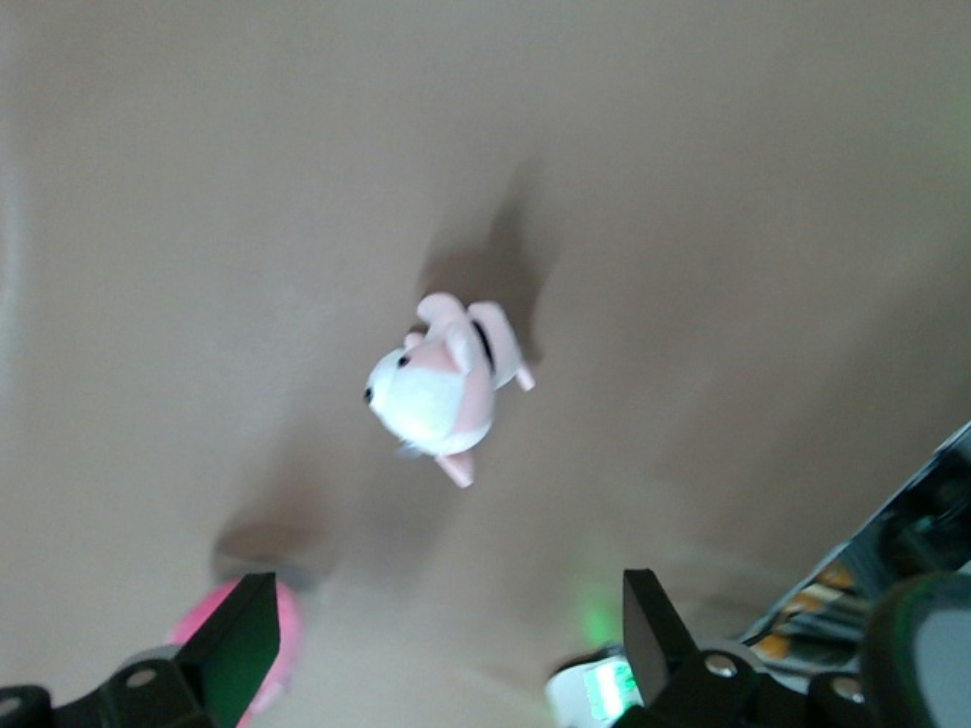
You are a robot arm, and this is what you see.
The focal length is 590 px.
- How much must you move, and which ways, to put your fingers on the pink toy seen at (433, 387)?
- I'd say 0.033 m to the left, 0.003 m up and 0.334 m forward.
